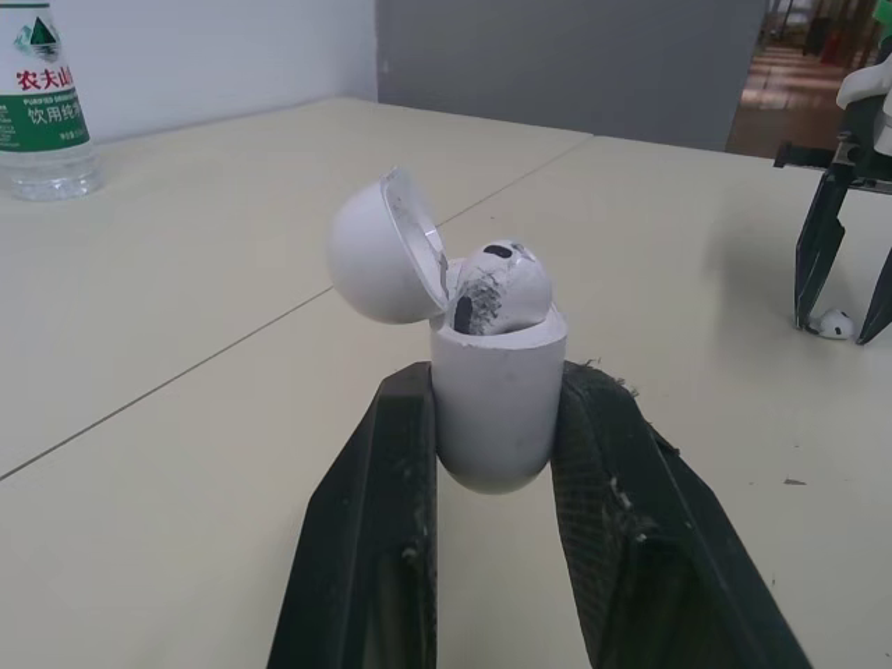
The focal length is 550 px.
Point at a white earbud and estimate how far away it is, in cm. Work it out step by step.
Location: (503, 293)
Edge pixels: (457, 288), (551, 288)
Apparent size = 551 − 457 = 94 px
Actual size ≈ 1.3 cm
Distance = focal length × actual size ÷ apparent size = 550 × 1.3 ÷ 94 = 7.6 cm
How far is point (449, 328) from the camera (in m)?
0.076
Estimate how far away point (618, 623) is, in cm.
6.4
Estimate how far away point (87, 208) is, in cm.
39.2
